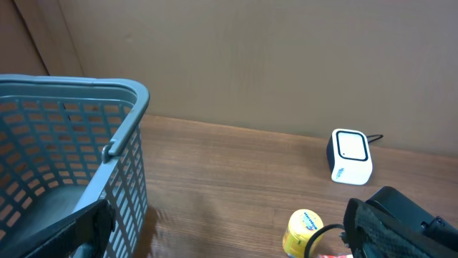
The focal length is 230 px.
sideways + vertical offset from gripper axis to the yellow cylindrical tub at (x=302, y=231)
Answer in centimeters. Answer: Right: 12.1 cm, down: 24.6 cm
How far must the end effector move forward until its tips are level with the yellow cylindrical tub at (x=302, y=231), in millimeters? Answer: Around 199 mm
